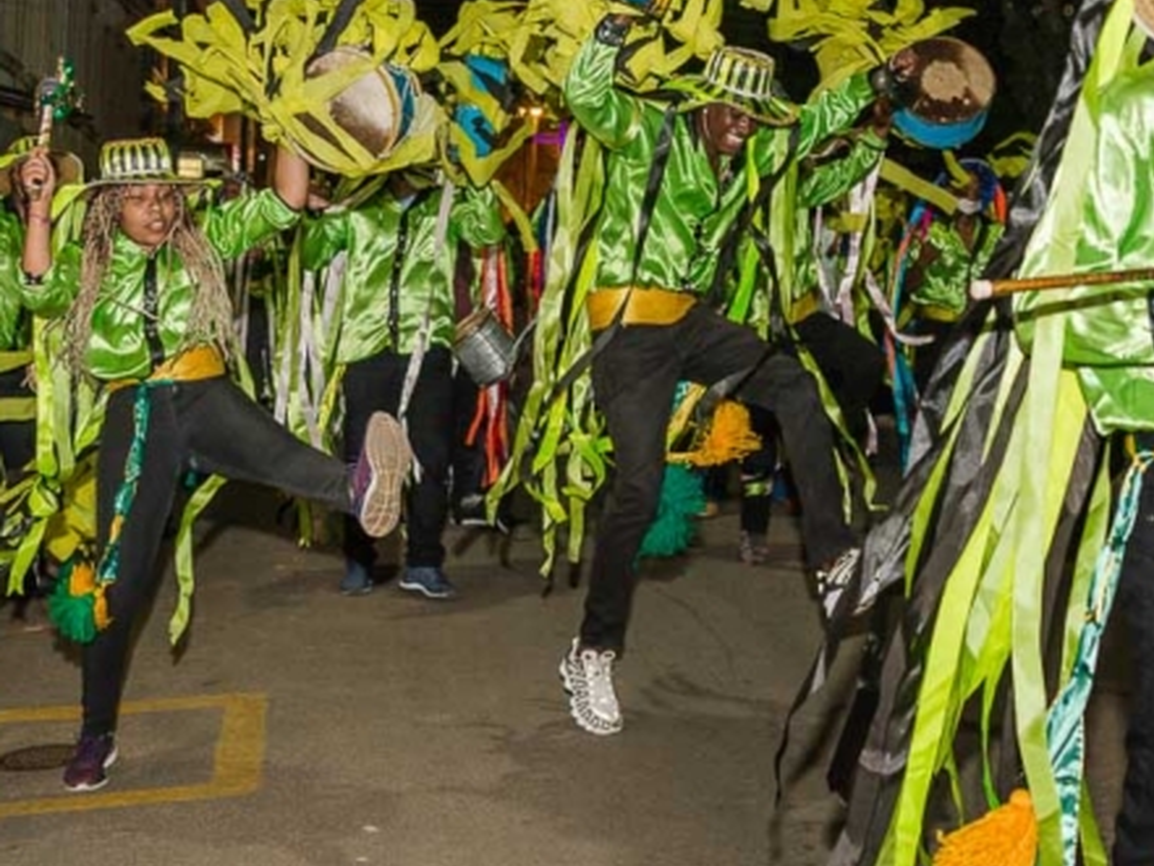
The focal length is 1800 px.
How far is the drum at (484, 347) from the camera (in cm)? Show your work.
Edge pixels: (484, 307), (484, 387)
Real span ≈ 33.2 cm
Span in pixels = 387 - 307 = 80 px
Depth = focal length × real span / span in pixels = 1800 × 33.2 / 80 = 747.0 cm
